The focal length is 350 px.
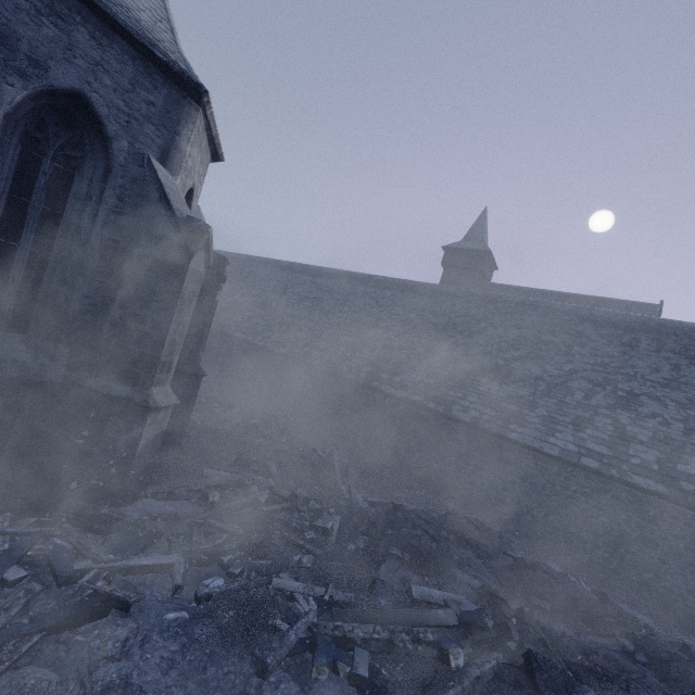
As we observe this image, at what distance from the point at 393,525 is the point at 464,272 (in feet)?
88.8

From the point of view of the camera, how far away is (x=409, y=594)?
5.82 m

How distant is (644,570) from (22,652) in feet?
41.6

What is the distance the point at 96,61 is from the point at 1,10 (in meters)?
0.97

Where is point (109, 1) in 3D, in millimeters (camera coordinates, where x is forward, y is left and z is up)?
(4734, 3247, 4712)

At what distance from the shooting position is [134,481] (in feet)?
18.9

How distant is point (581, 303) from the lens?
26625 mm

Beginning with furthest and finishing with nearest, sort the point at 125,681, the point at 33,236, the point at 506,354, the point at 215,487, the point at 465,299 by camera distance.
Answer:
the point at 465,299 → the point at 506,354 → the point at 215,487 → the point at 33,236 → the point at 125,681

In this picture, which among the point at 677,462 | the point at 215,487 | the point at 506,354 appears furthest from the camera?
the point at 506,354

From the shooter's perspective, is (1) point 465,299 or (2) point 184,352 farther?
(1) point 465,299

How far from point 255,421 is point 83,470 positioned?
7650 mm

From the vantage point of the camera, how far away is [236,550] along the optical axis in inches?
240

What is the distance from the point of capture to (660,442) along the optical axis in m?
10.1

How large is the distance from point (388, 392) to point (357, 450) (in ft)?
8.89

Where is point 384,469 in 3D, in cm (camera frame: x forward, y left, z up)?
(1232, -133, -433)

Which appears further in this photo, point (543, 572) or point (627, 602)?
point (627, 602)

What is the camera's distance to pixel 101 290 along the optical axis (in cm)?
571

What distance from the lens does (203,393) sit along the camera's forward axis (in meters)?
15.4

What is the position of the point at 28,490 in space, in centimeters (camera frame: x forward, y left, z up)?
(559, 513, -230)

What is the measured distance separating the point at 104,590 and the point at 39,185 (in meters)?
5.71

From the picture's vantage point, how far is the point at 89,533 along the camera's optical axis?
5422 mm

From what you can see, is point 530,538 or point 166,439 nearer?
point 166,439

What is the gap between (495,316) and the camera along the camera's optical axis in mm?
16812
